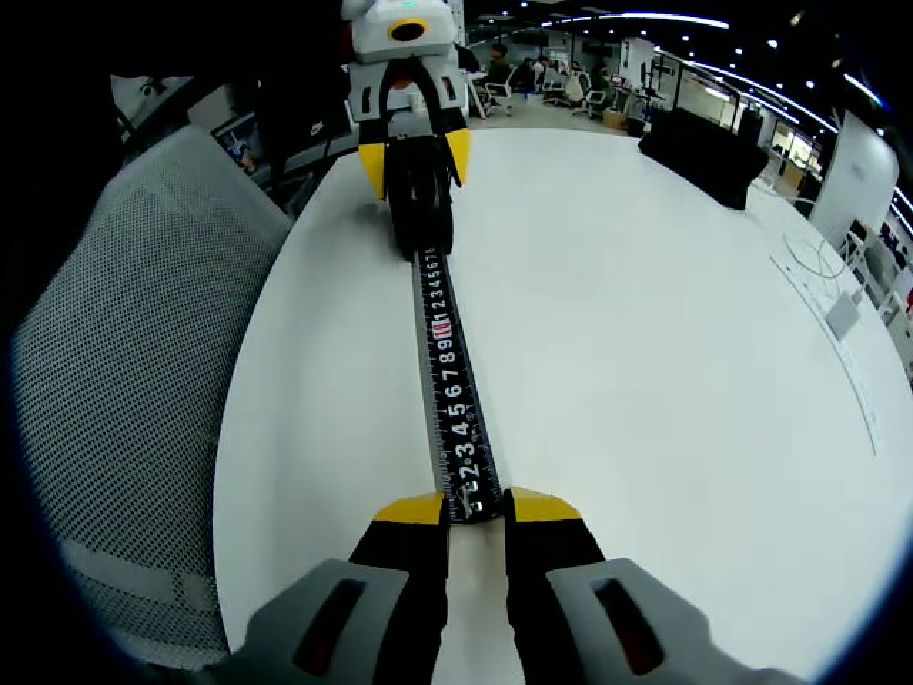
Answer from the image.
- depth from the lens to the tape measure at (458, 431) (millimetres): 135
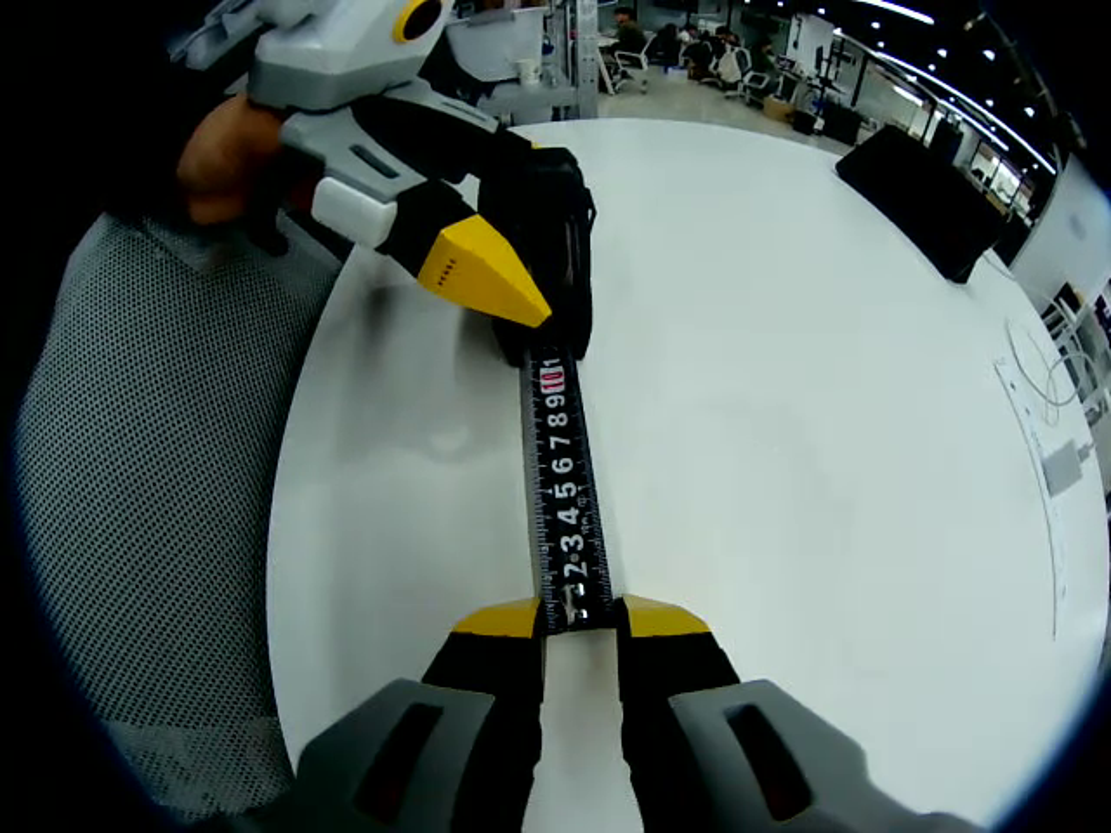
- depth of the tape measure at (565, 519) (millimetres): 126
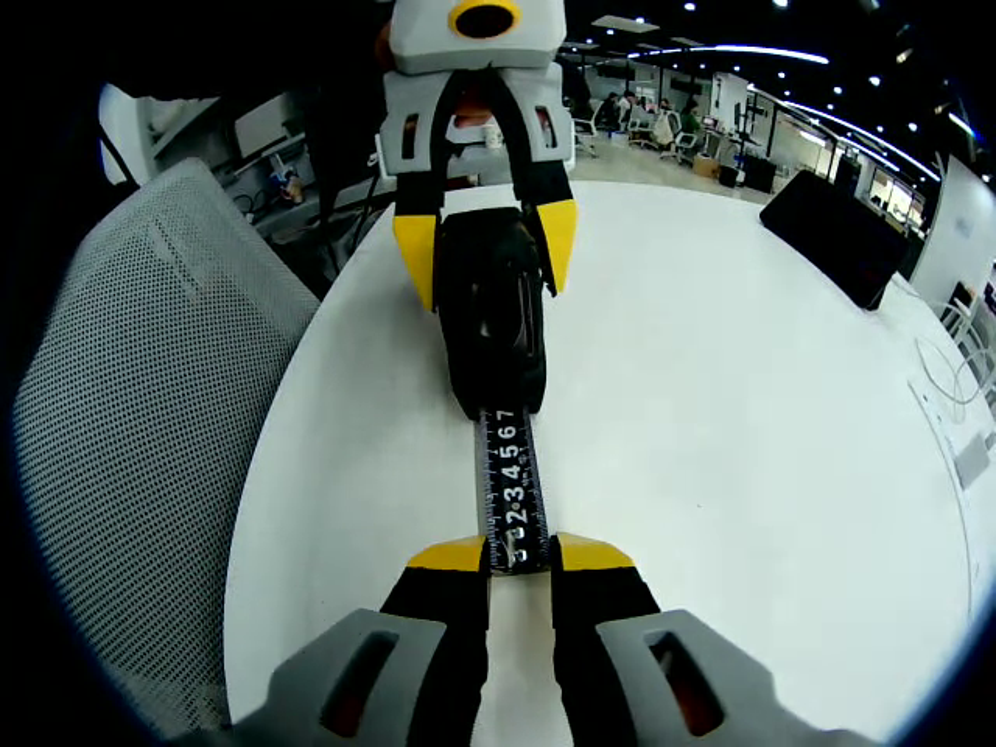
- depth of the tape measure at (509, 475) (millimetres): 135
